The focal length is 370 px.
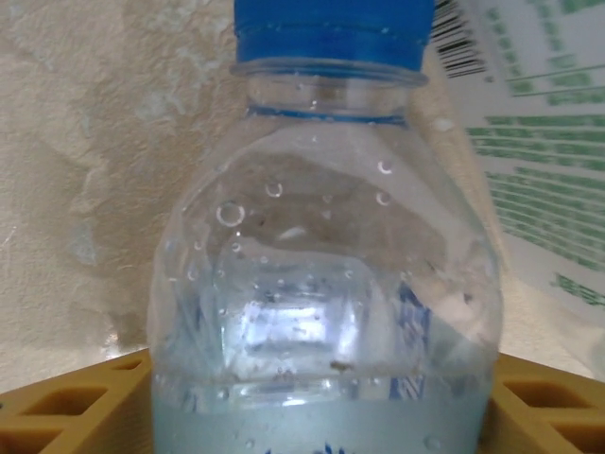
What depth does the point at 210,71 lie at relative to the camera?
0.284 ft

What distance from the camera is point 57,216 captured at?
9.0cm

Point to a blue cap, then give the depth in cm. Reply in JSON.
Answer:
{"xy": [331, 33], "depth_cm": 6.6}

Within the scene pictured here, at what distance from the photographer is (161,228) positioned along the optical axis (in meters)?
0.095

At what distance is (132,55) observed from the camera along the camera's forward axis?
8.3 cm

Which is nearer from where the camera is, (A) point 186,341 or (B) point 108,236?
(A) point 186,341

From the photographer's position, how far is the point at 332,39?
66 millimetres

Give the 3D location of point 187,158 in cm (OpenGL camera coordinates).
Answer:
(-2.7, 1.6, -9.1)

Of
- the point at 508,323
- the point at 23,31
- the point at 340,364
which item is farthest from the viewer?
the point at 508,323

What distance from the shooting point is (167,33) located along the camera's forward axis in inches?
3.27

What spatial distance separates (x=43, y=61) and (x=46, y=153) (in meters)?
0.020

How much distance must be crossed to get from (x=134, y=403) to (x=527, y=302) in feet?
0.385

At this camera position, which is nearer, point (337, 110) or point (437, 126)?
point (337, 110)

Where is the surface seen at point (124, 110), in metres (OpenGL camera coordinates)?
(-0.041, 0.027, -0.086)

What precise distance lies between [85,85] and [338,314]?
7.6 centimetres

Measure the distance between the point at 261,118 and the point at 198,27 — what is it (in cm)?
2.7

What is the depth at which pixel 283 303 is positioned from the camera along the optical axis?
0.062 meters

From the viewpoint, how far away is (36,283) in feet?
0.307
